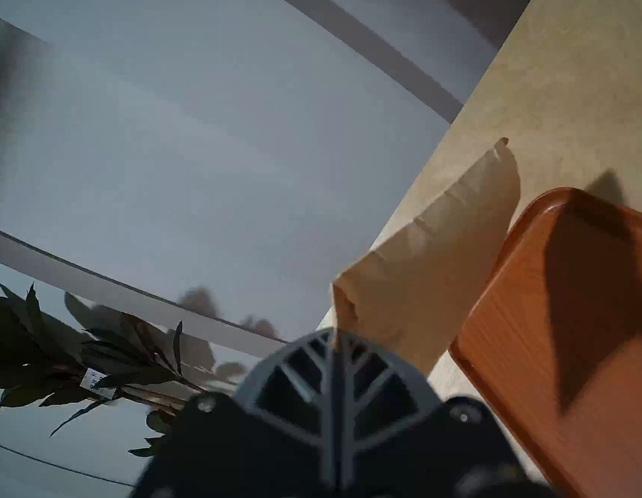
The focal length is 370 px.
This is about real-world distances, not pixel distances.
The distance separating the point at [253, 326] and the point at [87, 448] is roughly 116 cm.
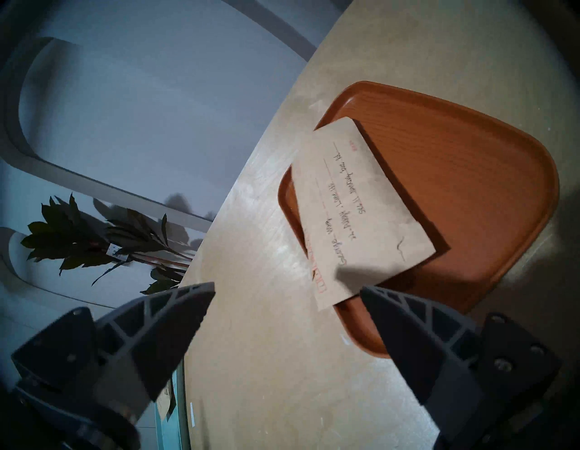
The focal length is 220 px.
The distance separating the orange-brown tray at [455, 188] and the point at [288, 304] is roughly 18 cm.
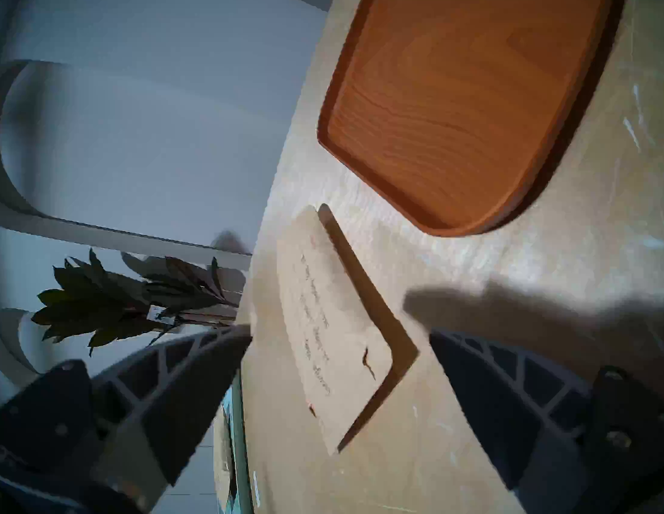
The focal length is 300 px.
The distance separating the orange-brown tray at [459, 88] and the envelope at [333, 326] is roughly 14 cm.
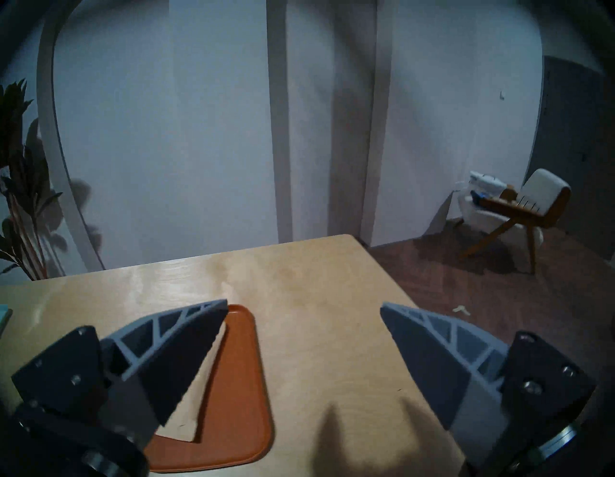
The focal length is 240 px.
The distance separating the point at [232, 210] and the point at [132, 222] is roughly 71 cm.
